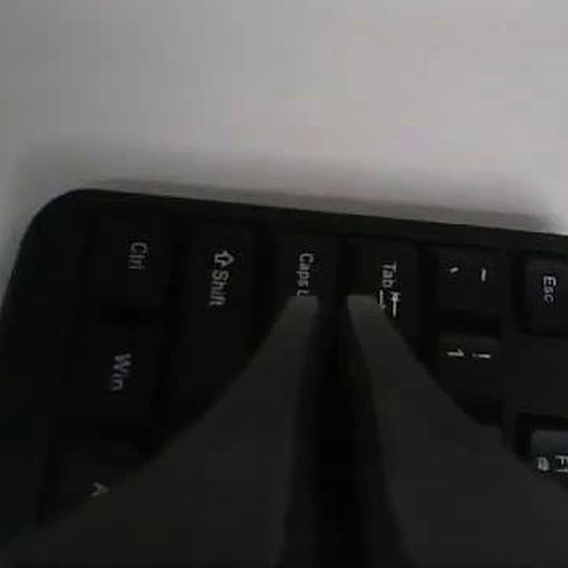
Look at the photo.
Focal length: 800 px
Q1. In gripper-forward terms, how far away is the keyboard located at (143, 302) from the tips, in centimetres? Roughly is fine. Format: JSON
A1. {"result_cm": 5}

